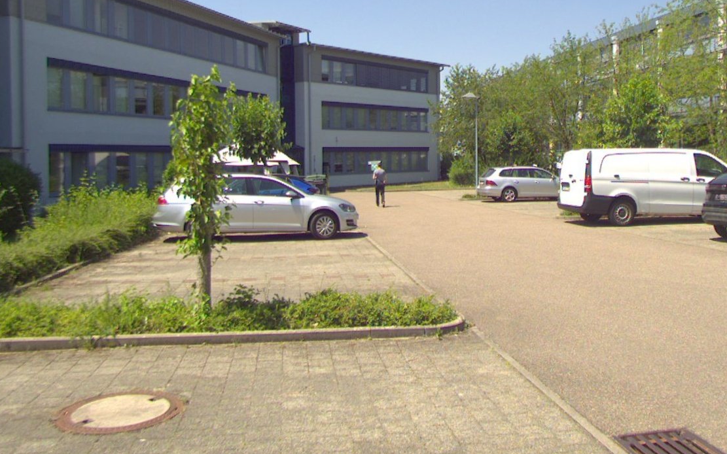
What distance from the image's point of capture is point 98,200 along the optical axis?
15.4 m

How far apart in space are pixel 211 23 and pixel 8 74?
13.2m

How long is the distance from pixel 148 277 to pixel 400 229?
25.3ft

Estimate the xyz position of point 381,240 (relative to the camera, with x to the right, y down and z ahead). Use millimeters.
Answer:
(403, 261, 13763)

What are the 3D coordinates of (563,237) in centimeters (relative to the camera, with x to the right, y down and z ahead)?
(410, 21, 1318)

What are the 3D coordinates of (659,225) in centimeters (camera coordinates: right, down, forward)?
(696, -2, 1494)

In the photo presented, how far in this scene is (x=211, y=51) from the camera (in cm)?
3538

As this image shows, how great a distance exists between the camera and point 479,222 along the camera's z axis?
17.0 m

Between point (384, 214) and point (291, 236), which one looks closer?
point (291, 236)

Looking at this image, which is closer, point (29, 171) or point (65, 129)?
point (29, 171)

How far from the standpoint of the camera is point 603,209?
15411 mm

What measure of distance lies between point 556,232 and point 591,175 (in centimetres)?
224

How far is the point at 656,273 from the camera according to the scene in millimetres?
8690

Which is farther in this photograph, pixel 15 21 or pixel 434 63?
pixel 434 63

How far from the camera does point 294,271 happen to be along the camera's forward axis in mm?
9873

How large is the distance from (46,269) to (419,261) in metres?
5.52

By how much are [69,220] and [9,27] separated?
14245 mm

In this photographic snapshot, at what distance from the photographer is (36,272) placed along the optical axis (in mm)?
9396

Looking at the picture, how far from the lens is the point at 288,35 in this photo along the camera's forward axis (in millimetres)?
41996

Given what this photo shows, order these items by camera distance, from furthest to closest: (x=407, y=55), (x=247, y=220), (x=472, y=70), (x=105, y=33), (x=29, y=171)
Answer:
(x=407, y=55) > (x=472, y=70) > (x=105, y=33) > (x=29, y=171) > (x=247, y=220)

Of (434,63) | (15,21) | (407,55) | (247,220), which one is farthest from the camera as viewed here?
(434,63)

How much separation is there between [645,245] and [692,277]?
329 centimetres

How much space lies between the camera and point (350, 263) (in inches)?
420
